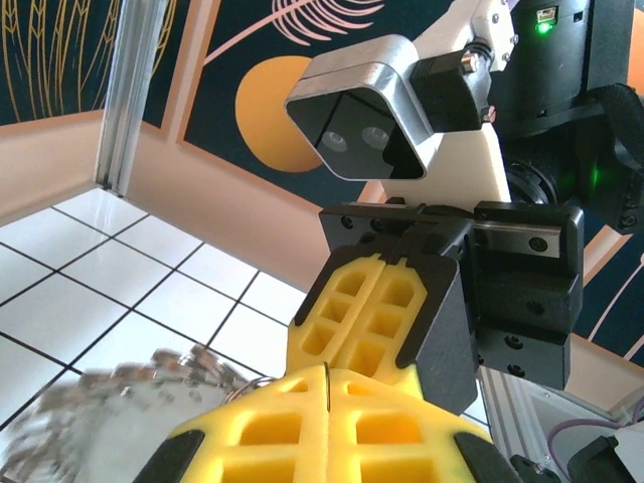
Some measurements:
pixel [514, 292] or the aluminium corner post at [122, 101] nearer to camera Answer: pixel [514, 292]
How far into the scene is pixel [50, 266], counting from the camera? (in inches) Answer: ~18.6 inches
I need to know which is nearer the camera, pixel [279, 422] or pixel [149, 180]. Answer: pixel [279, 422]
In this picture, how far from the camera is pixel [412, 63]? (in inches) Answer: ~4.6 inches
How far off is pixel [74, 203] from whoever took this picture? (in inches) Answer: ~23.0 inches
I want to know how far pixel [412, 63] is from the aluminium corner post at [122, 101]. (in inches) Answer: ~25.4 inches
What distance separates pixel [583, 92] from the camera? (in inches) Answer: ~7.1 inches
